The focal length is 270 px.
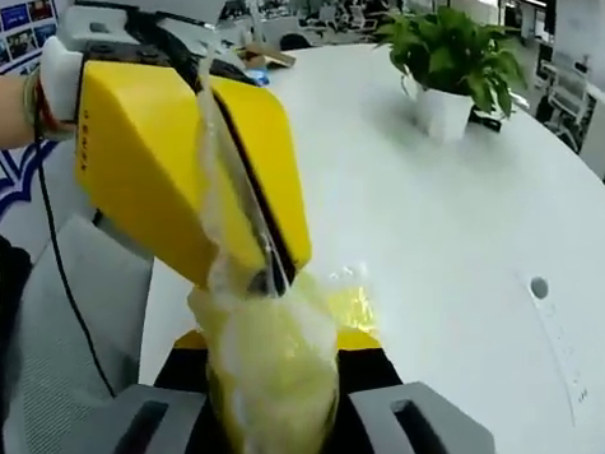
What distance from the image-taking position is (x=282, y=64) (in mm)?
1140

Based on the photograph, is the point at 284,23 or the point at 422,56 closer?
the point at 422,56

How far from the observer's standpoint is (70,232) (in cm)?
27.3

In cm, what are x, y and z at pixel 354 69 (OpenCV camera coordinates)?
(24.4, -68.2, 102.2)

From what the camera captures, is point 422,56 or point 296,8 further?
point 296,8

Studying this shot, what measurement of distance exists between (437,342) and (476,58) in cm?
51.5

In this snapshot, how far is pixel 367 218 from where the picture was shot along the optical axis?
43.3 cm

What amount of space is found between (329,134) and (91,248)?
55.9 centimetres

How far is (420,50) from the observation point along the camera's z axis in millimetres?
445

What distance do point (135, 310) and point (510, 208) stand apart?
68.4 cm

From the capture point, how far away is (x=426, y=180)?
0.48 m

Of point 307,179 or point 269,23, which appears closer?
point 307,179

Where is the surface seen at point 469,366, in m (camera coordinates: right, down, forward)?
(0.208, 0.174, 0.252)

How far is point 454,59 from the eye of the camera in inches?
15.55

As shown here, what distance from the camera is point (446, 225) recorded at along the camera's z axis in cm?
40.4

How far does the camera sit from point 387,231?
411 millimetres

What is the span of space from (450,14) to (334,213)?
470 millimetres
